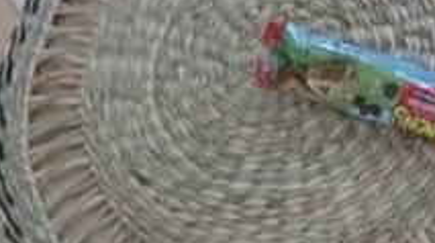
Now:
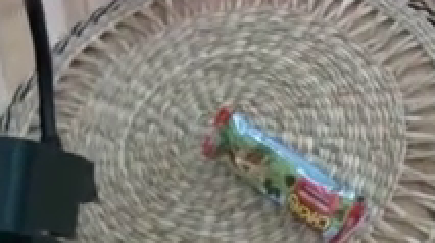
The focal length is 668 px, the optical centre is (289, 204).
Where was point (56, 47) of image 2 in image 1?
[26, 7]
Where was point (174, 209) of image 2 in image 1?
[244, 165]
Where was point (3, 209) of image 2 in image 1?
moved
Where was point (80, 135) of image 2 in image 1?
[96, 107]
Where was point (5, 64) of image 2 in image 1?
out of view
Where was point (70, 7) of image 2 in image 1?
out of view
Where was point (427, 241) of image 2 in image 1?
out of view
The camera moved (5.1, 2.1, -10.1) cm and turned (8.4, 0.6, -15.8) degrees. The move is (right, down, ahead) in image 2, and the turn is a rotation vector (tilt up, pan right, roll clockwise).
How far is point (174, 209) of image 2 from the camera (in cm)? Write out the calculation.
Same point in image 1: (244, 165)
Lens distortion: small
With the camera's turn undone = (244, 165) rotated by (-8.4, -0.6, 15.8) degrees = (236, 250)
Disparity in x = 236 - 174 = 62 px
Pixels from centre = 236 - 289 = -53 px
Depth = (focal length * move right - pixels from centre * move ahead) / disparity = (668 * 5.1 - (-53) * (-10.1)) / 62 = (3406.8 - 535.3) / 62 = 2871.5 / 62 = 46.3 cm
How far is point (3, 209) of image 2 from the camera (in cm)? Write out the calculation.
Same point in image 1: it moved, so can't triangulate
Depth ≈ 21.7 cm
